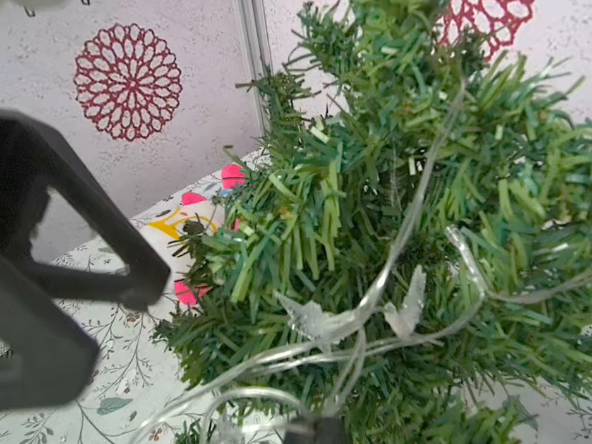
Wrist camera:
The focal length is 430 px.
Question: How much more distant than the spot at column 564, row 168 is the spot at column 461, row 11? No need to be exact.
Answer: 14 inches

Question: Looking at this photo, what's the depth of the spot at column 397, row 3? No need to be exact.
Answer: 5 inches

Question: How much further away from here is the spot at column 417, row 400 than the spot at column 524, row 182? No need to be exact.
Answer: 1 inch

Question: What's the depth to the spot at column 361, row 168? No need to be exact.
Answer: 6 inches

Question: Let me know the depth of the spot at column 390, row 220. No need to be exact.
Answer: 6 inches

Question: How far are the spot at column 564, row 168 and the spot at column 397, row 3 from each other? No need to be exact.
Answer: 3 inches

Question: Measure the spot at column 390, row 220 to the spot at column 461, row 11, straight line. No need to be exact.
Answer: 18 inches

